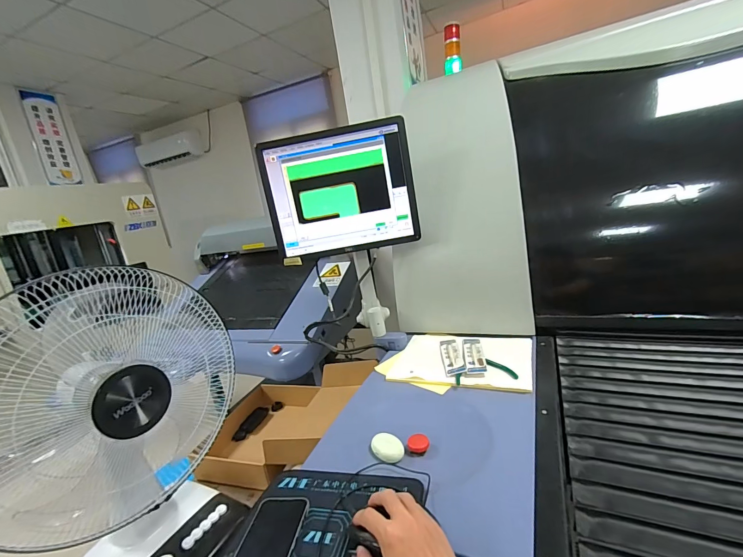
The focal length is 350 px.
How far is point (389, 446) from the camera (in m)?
0.619
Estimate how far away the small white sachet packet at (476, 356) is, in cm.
84.9
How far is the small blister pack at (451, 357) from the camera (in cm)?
86.4
